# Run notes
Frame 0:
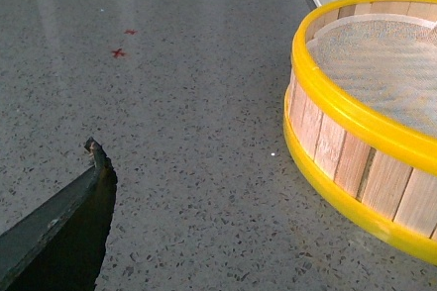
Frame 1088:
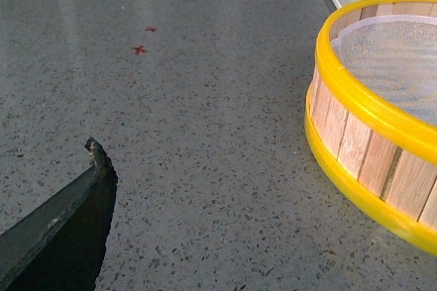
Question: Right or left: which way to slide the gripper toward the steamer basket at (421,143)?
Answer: right

